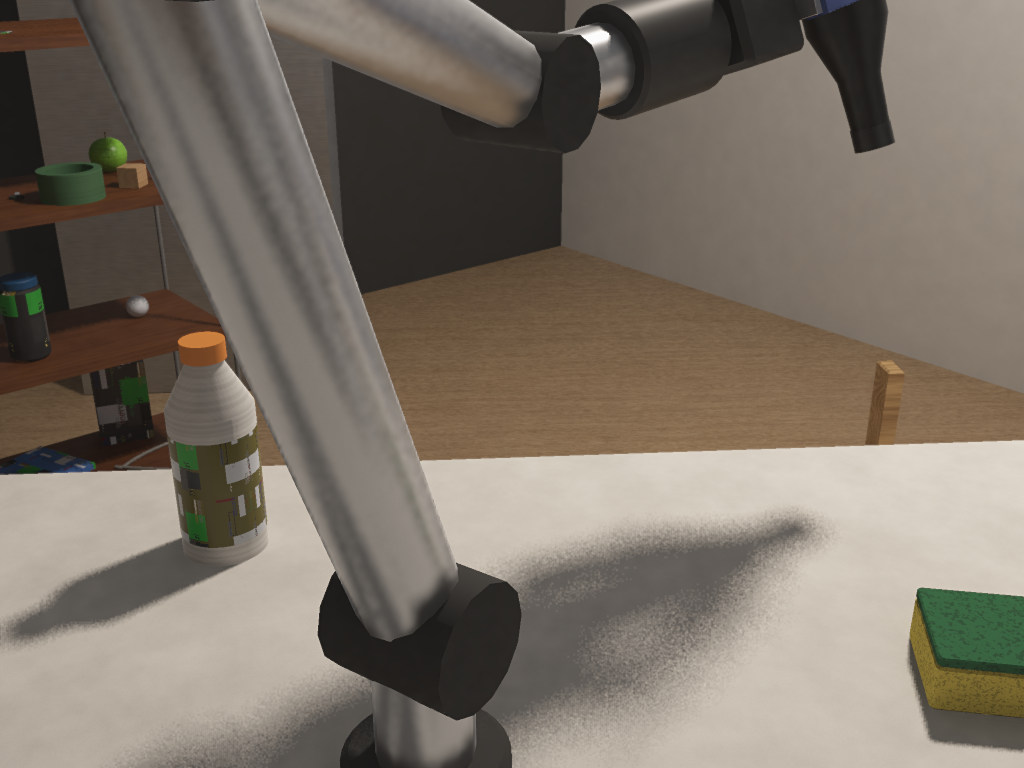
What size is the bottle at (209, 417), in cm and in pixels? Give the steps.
Physical size ≈ 16.3 cm
Endpoints: (199, 332), (228, 564)
Size in the image = sqrt((228 - 199)^2 + (564 - 332)^2) = 234 px
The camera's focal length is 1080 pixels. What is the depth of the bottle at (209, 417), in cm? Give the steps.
Distance from the camera = focal length * physical size / size in the image = 1080 * 16.3 / 234 = 75.2 cm
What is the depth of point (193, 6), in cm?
29.8
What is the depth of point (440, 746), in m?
0.509
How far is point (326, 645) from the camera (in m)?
0.503
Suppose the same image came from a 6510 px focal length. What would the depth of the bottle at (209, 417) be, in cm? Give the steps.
Distance from the camera = focal length * physical size / size in the image = 6510 * 16.3 / 234 = 453.5 cm
